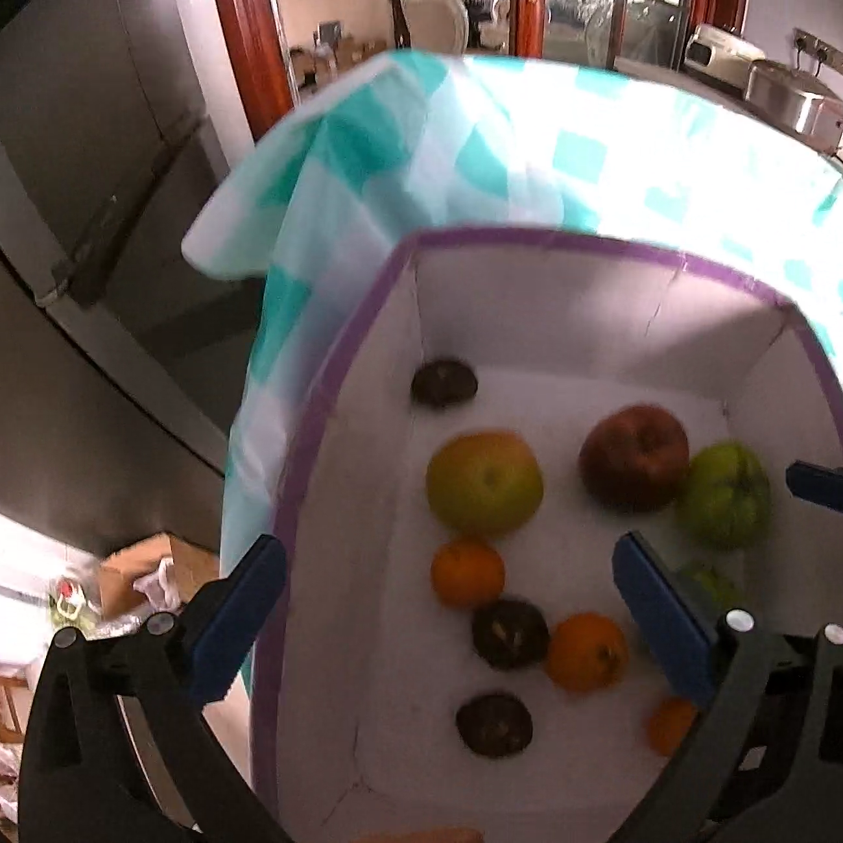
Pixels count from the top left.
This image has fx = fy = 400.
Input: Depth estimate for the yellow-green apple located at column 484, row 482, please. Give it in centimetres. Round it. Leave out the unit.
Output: 19
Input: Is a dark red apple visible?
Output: Yes.
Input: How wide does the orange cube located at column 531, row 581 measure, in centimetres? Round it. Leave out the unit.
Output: No orange cube in this image.
